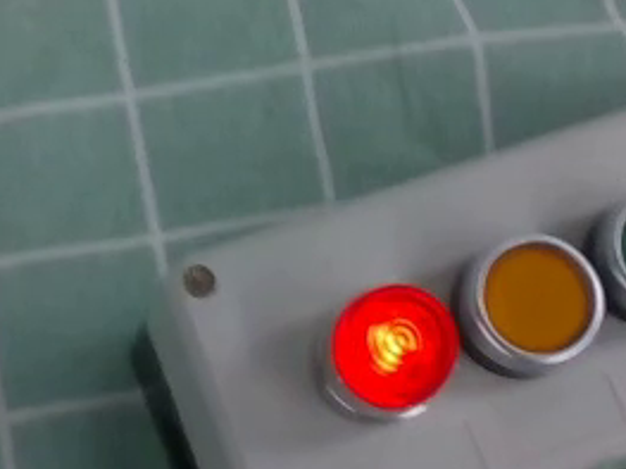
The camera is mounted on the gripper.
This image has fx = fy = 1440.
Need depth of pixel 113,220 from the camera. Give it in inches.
about 14.5 inches
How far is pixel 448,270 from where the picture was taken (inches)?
about 12.3 inches
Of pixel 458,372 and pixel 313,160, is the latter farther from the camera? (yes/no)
yes
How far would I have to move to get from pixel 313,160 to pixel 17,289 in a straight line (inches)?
about 3.4 inches
